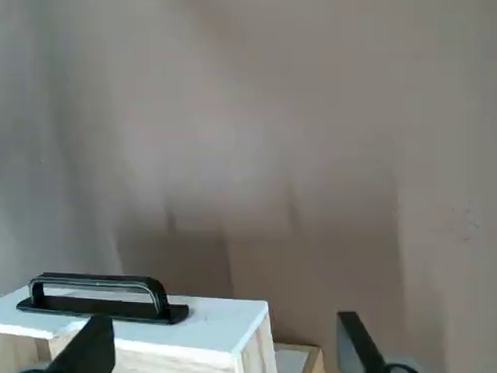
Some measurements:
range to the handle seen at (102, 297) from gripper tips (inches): 10
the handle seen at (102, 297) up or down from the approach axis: down
